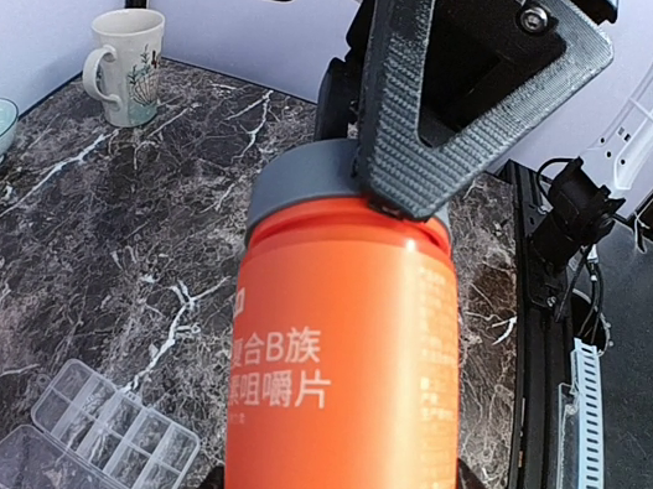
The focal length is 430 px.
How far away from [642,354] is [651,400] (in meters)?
0.070

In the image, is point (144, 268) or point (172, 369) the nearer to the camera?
point (172, 369)

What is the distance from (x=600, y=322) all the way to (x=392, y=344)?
1.788ft

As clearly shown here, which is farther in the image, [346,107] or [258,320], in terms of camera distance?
[346,107]

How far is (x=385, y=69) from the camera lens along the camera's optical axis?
82 millimetres

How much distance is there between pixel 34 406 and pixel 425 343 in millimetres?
339

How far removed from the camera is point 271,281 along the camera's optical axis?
8.0 centimetres

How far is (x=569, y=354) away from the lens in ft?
1.419

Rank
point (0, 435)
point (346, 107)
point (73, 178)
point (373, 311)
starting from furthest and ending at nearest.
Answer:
1. point (73, 178)
2. point (0, 435)
3. point (346, 107)
4. point (373, 311)

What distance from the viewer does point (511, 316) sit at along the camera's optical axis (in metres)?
0.453

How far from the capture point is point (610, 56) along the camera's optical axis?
0.086 m

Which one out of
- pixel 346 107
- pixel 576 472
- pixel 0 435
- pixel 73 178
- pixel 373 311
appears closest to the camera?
pixel 373 311

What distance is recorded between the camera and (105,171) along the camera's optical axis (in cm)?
45.0

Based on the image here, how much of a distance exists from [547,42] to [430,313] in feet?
0.241

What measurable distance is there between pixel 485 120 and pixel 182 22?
74.3cm

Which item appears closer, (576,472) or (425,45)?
(425,45)

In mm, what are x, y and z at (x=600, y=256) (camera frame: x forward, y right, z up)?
(571, 428, -16)

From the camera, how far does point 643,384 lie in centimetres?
42.7

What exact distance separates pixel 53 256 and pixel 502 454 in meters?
0.471

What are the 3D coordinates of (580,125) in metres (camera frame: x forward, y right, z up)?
(0.611, 0.427, 0.204)

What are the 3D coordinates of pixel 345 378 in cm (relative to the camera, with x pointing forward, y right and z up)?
(6.8, 0.3, -2.2)

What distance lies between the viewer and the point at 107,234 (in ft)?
1.296

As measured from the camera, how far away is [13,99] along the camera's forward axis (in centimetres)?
47.0
